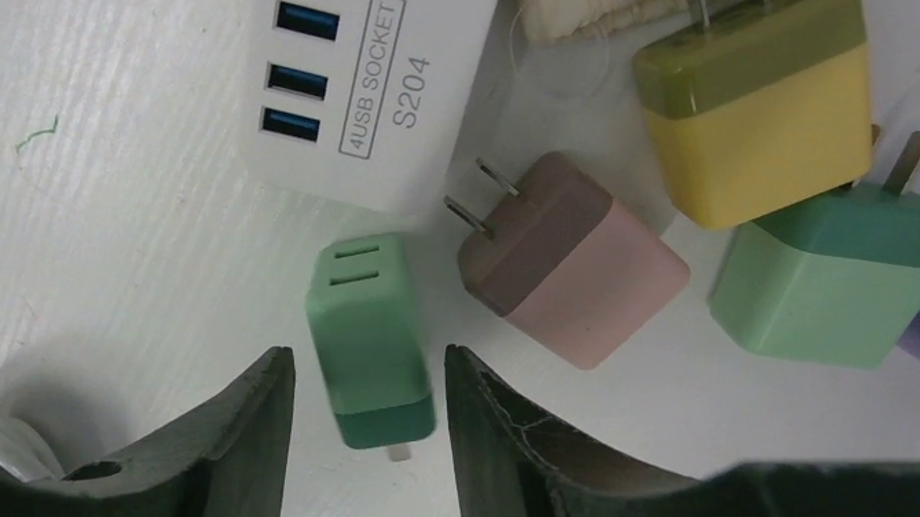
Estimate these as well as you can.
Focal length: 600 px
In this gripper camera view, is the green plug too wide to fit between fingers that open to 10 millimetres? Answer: Yes.
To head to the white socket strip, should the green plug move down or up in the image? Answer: up
